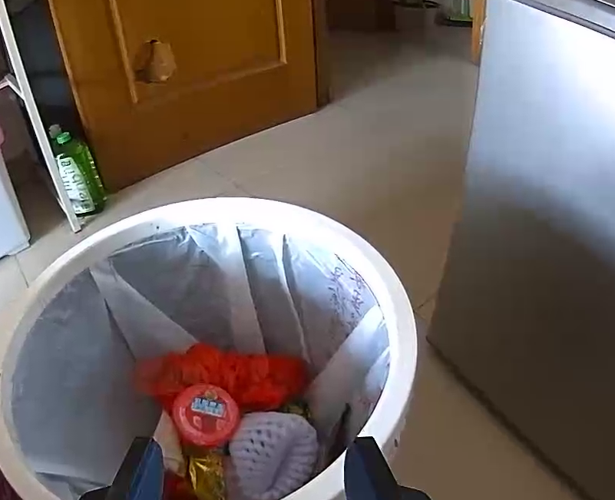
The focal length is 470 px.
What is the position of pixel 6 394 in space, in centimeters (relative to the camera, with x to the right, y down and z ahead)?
(-16.4, 7.4, 21.1)

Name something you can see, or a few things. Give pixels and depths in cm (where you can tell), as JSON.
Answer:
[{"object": "white bin", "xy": [200, 210], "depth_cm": 33.0}, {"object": "white foam net", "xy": [273, 447]}, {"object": "red-lidded tub", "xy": [206, 412], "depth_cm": 30.3}]

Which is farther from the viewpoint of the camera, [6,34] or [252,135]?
[252,135]

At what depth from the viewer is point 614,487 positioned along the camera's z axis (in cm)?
50.3

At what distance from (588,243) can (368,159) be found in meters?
0.96

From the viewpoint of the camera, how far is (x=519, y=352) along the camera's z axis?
59.9 cm

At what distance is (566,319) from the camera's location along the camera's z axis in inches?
20.16

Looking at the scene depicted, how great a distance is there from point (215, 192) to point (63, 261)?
95.5 centimetres

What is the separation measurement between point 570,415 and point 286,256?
48.1 centimetres

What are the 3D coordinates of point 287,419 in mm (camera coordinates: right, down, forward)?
(-12, 111, 296)

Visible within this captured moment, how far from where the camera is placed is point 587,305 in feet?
1.56

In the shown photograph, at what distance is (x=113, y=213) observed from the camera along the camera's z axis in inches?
46.16

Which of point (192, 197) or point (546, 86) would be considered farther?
point (192, 197)

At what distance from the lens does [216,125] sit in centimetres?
136.7

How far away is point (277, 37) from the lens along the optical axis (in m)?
1.36

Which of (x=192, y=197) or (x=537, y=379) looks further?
(x=192, y=197)

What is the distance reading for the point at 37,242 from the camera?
1.08 meters

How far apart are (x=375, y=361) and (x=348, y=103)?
5.143 ft
